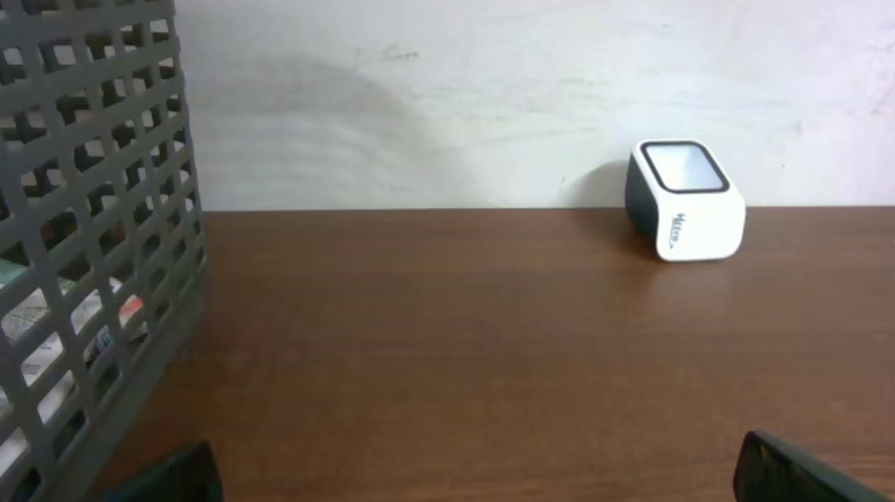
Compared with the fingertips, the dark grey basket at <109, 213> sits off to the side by 20.1 centimeters to the left.
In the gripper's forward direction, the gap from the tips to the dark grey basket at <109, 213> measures 19.7 centimeters.
